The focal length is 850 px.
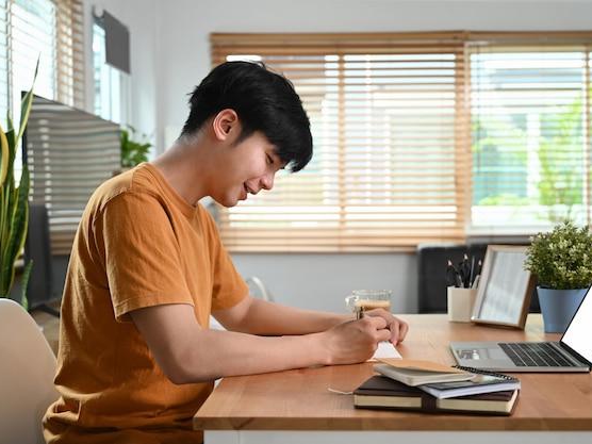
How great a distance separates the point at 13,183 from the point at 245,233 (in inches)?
110

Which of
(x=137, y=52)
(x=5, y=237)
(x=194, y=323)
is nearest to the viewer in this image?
(x=194, y=323)

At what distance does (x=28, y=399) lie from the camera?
1.68 m

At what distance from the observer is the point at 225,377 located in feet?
5.02

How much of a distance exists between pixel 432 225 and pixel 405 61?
1.05m

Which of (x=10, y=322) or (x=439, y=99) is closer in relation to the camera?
(x=10, y=322)

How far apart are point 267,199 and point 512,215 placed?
1578mm

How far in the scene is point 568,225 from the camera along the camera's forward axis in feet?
6.78

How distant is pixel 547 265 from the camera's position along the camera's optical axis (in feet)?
6.70

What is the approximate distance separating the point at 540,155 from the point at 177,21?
2469mm

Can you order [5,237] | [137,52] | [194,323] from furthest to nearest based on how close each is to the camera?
[137,52], [5,237], [194,323]

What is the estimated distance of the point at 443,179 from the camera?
5.48 m

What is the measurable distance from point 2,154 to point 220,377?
1.47 meters

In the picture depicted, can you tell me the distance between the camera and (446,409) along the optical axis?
1.26m

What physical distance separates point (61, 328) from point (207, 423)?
0.52m

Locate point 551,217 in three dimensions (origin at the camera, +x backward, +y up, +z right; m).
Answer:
(-5.45, 0.03, 1.63)

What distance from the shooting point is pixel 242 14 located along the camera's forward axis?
17.7 ft

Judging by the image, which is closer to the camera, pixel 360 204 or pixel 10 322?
pixel 10 322

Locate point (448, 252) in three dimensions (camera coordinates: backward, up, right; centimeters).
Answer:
(-517, -19, 93)

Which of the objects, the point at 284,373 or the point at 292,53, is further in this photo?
the point at 292,53

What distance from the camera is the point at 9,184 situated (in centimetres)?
272

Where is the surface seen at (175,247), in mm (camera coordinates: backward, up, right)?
(-1568, -47, -221)

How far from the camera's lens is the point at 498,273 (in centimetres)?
224
